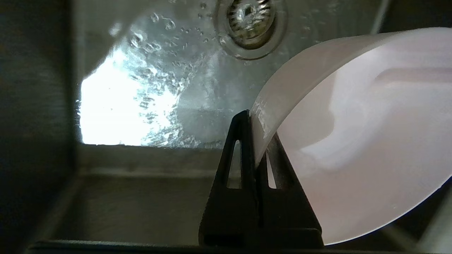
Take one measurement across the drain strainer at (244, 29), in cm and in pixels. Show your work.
Real size ≈ 11.4 cm
Edges: (216, 29), (285, 29)
Apparent size = 285 − 216 = 69 px
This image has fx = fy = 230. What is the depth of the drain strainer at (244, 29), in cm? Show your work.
Distance = focal length × real size / apparent size = 230 × 11.4 / 69 = 38.0 cm
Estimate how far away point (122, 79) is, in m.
0.328
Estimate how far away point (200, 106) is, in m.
0.376
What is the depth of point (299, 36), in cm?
38.7
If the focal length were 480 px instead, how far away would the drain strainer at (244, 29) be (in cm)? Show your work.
Distance = focal length × real size / apparent size = 480 × 11.4 / 69 = 79.3 cm
